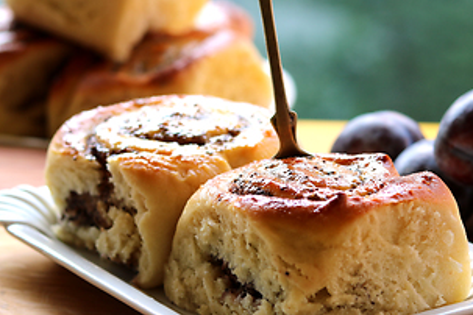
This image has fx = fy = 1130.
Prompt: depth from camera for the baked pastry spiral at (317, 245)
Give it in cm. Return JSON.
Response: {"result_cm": 33.7}

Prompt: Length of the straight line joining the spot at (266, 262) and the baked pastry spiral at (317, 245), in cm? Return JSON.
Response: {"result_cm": 1.9}

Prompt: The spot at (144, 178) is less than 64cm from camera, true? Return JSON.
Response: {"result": true}

